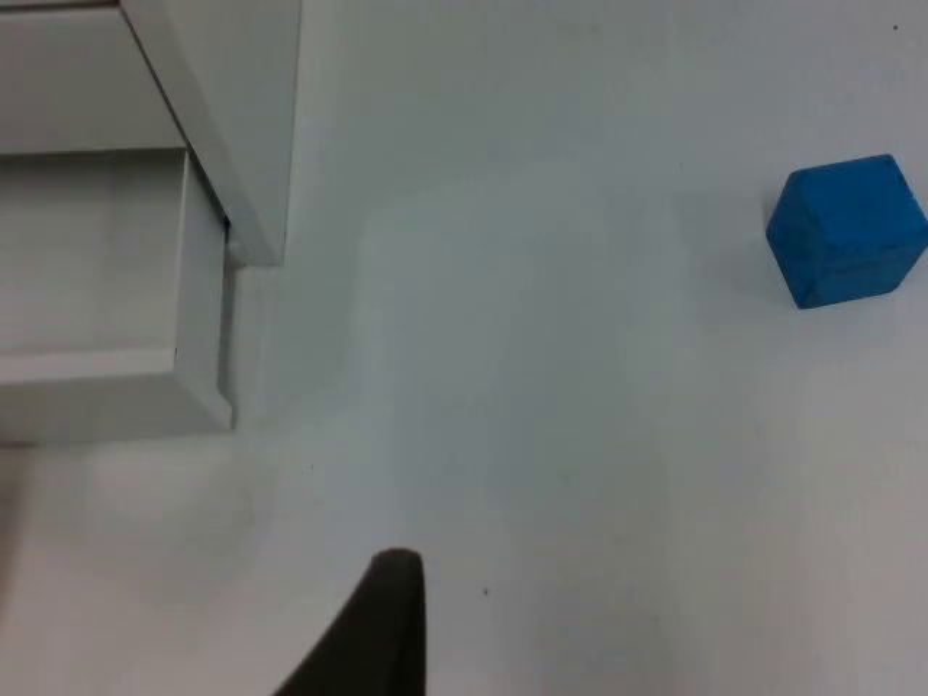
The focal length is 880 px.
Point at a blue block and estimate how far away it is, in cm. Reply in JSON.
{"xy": [848, 231], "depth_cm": 40.1}
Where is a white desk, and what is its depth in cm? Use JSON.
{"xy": [580, 364], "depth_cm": 43.7}
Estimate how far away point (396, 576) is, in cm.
10.5
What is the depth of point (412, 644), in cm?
9.1
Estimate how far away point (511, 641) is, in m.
0.381
